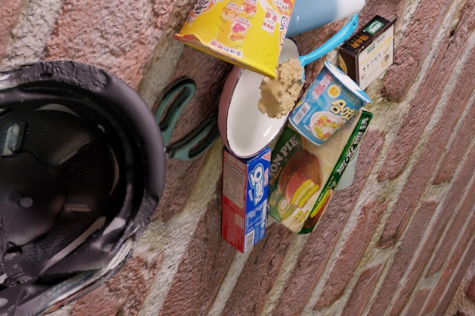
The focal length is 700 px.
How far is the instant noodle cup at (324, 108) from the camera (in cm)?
111.4
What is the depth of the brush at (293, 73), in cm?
105.6
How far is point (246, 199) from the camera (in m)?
1.107
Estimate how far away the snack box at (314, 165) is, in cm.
119.5
